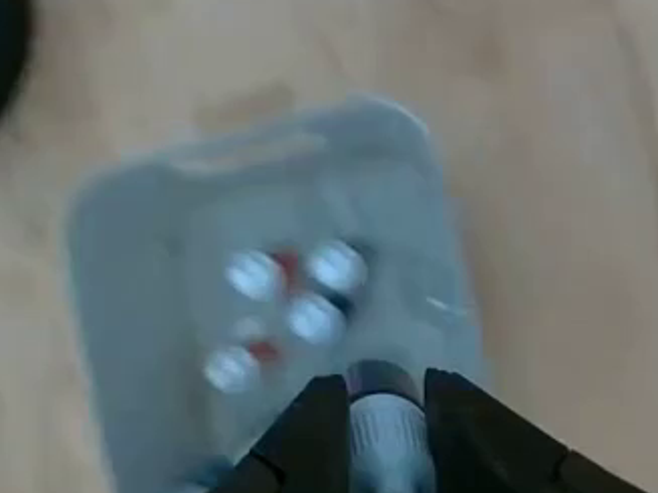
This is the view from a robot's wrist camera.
Side to side, the width of the white cap at (335, 262) is about 0.025 meters.
The z-distance from the camera to the white cap at (335, 262) is 0.283 meters.
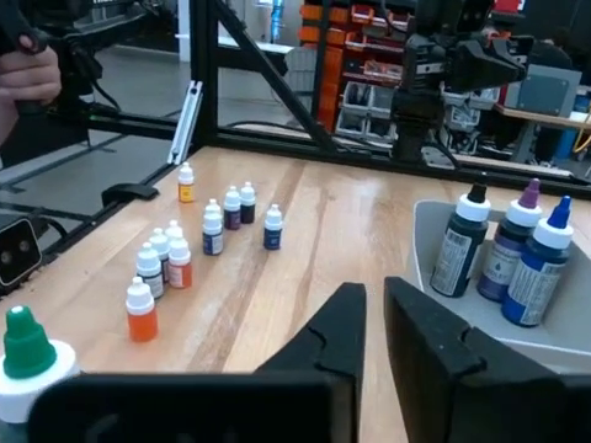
Side to side, the width of the blue-capped bottle at (546, 254) is about 0.032 meters.
The z-distance from the camera to the blue-capped bottle at (546, 254) is 0.320 meters.
